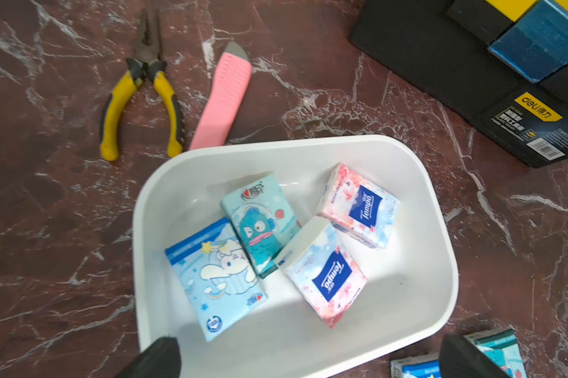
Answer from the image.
- what depth is the box at (x=446, y=252) at
Answer in a sentence.
- The picture puts the box at (x=446, y=252) at a depth of 249 millimeters.
- Side of the box at (x=446, y=252) with respect to the end effector: left or right? Answer in a sentence.
- With the gripper as reference, the box at (x=446, y=252) sits to the right.
- Please report the distance between the lens and the pink utility knife at (x=220, y=95). Answer in a sentence.
- The distance between the lens and the pink utility knife at (x=220, y=95) is 278 millimeters.
- For the next grasp on the pink utility knife at (x=220, y=95), shift left or shift right? Answer in a sentence.
- Compared with the jaws, the pink utility knife at (x=220, y=95) is off to the left.
